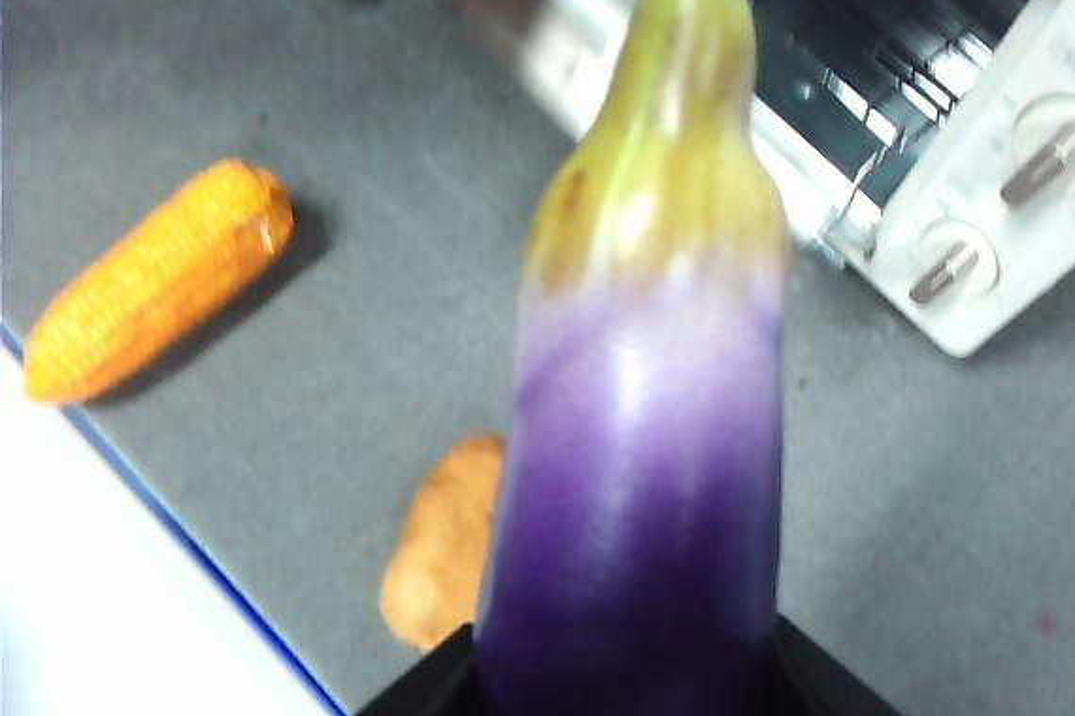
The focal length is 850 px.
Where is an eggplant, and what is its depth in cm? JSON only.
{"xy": [627, 620], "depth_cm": 8.7}
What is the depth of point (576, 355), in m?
0.093
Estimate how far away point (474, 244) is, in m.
0.429
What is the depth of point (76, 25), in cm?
43.9
